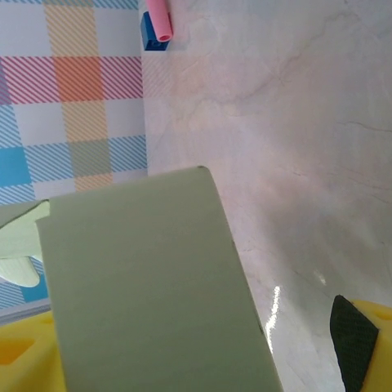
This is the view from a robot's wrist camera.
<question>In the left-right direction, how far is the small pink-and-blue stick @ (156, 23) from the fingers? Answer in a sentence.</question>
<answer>Seen from the wrist camera, the small pink-and-blue stick @ (156, 23) is offset from the fingertips by 8.0 cm to the left.</answer>
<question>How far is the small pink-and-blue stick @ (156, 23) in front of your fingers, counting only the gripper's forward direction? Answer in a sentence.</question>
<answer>Along the gripper's pointing direction, the small pink-and-blue stick @ (156, 23) lies ahead of the fingertips by 41.8 cm.</answer>
